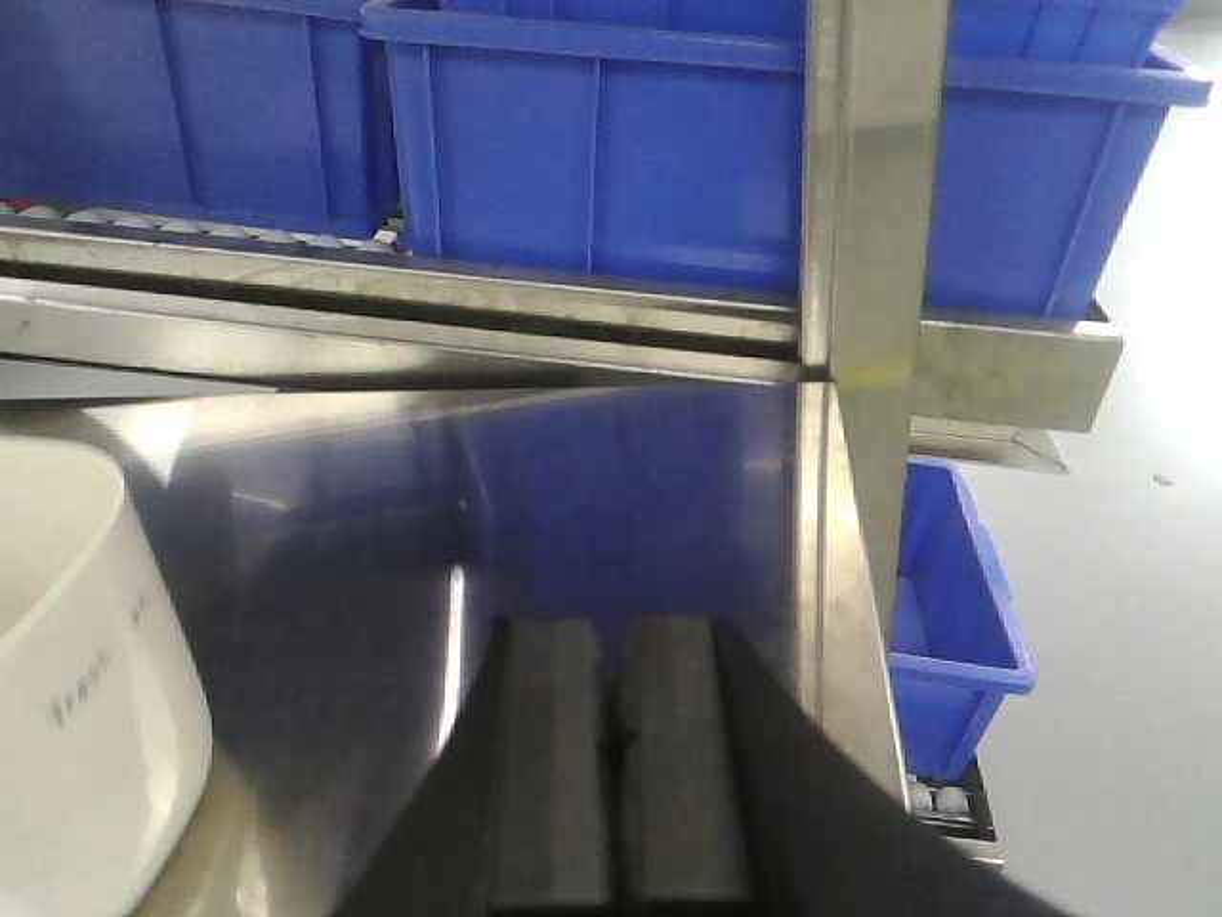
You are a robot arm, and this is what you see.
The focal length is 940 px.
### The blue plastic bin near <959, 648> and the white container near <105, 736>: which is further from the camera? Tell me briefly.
I'd go with the blue plastic bin.

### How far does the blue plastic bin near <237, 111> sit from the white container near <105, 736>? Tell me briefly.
I'd say 480 mm.

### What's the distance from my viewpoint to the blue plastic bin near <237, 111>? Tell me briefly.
Estimated at 639 mm.

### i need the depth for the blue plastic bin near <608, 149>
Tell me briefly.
Looks like 566 mm.

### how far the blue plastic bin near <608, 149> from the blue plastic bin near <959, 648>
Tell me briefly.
It comes to 696 mm.

